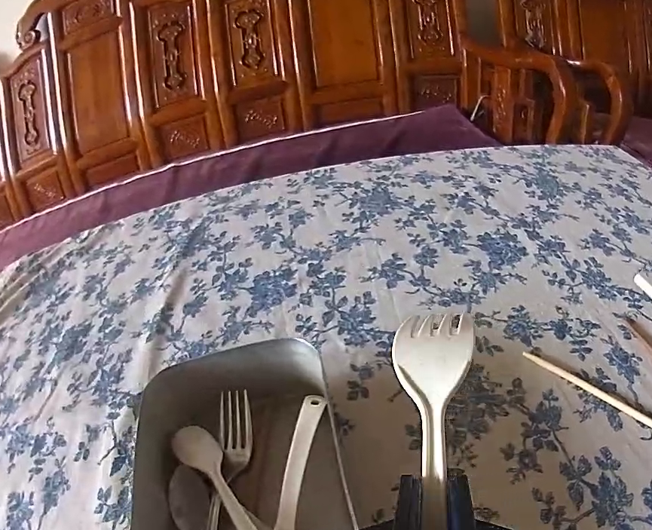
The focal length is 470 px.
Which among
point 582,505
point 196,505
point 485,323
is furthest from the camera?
point 485,323

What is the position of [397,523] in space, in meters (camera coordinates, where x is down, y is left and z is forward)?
(0.055, -0.014, 0.088)

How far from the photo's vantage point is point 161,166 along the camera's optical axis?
1250 millimetres

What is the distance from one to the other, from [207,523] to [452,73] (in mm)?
1273

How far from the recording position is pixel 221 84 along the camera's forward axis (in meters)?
1.205

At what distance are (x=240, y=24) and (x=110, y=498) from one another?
1214 mm

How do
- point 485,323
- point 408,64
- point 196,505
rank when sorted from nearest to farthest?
point 196,505
point 485,323
point 408,64

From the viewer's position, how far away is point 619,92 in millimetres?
717

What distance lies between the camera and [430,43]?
1.196 metres

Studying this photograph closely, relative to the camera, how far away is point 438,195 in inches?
21.99

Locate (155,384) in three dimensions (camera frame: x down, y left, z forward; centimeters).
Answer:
(7.2, 11.6, 28.9)

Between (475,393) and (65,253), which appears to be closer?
(475,393)

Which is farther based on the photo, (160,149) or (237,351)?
(160,149)

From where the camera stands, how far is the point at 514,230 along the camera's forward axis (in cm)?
47.2

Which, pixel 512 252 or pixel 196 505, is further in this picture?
pixel 512 252

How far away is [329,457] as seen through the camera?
0.907 ft

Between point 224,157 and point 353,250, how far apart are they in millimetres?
793

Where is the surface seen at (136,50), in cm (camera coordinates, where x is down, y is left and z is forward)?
(-63.2, 56.5, 115.3)

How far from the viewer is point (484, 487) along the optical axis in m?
0.239

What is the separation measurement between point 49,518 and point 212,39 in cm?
121.0

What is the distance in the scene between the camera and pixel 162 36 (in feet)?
3.780

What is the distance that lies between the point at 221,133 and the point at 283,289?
3.092ft

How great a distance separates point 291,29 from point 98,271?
2.981ft
